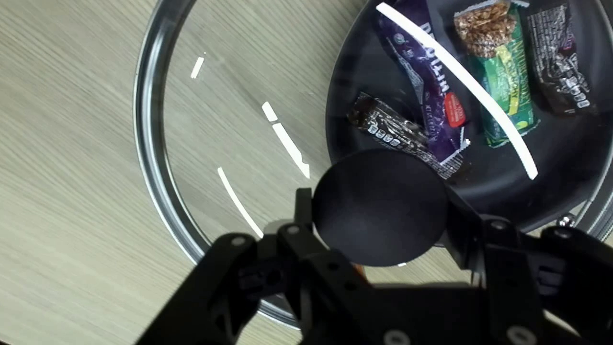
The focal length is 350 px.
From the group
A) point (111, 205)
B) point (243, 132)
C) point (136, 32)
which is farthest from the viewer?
point (111, 205)

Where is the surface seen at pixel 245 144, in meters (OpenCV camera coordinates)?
(-0.064, -0.024, 0.350)

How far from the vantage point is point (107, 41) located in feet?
0.98

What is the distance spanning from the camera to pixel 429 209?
0.14 metres

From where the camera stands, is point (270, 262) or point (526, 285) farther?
point (270, 262)

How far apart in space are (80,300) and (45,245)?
9.3 centimetres

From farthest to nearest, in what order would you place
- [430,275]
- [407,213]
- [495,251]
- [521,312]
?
[430,275] > [407,213] > [495,251] > [521,312]

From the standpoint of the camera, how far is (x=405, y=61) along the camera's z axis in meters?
0.30

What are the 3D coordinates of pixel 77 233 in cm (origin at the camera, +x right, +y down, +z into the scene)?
(-26.1, 7.3, 39.3)

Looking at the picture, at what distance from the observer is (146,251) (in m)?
0.41

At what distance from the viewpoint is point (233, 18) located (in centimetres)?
29.4

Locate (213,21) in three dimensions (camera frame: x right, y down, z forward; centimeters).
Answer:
(-8.1, -12.4, 29.4)

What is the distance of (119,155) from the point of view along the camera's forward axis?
0.35 m

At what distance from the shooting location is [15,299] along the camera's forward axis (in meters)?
0.44

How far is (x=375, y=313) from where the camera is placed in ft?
0.24

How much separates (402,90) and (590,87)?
0.18 meters

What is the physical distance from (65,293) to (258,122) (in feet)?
1.11

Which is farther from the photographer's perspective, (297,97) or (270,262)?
(297,97)

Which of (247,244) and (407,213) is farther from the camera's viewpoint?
(407,213)

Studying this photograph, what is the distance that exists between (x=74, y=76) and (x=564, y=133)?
0.47 meters

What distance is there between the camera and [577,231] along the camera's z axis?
119mm

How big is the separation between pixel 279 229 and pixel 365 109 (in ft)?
0.72

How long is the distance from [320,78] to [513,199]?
23.7cm
